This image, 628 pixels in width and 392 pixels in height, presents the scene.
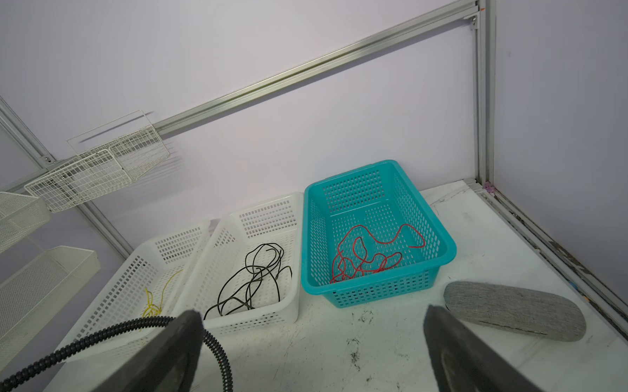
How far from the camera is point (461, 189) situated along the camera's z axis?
2.061 ft

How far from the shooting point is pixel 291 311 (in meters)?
0.445

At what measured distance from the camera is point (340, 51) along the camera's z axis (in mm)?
511

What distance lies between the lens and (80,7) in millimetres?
496

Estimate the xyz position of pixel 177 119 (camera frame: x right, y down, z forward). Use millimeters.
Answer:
(-351, -186, 595)

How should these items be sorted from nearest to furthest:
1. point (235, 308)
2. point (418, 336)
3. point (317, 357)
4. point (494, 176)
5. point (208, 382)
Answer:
1. point (418, 336)
2. point (317, 357)
3. point (208, 382)
4. point (235, 308)
5. point (494, 176)

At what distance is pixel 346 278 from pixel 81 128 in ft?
2.627

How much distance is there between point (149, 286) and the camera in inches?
28.60

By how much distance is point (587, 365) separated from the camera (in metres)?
0.313

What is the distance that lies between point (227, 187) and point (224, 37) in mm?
377

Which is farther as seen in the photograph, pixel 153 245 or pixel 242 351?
pixel 153 245

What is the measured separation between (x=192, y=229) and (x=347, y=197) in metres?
0.495

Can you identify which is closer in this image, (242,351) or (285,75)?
(242,351)

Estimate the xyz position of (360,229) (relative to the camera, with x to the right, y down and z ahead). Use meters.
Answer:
(0.123, 0.082, 0.629)

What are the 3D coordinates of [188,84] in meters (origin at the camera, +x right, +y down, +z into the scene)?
(-0.311, -0.260, 0.571)

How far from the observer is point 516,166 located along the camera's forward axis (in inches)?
21.47

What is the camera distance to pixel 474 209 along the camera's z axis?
561mm

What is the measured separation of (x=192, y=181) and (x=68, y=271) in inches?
15.88

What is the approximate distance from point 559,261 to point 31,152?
1.286m

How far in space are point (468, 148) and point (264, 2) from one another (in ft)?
1.985

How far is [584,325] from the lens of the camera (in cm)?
32.2

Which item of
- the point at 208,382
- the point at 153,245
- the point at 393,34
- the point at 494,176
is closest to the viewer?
the point at 208,382

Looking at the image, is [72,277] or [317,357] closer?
[317,357]
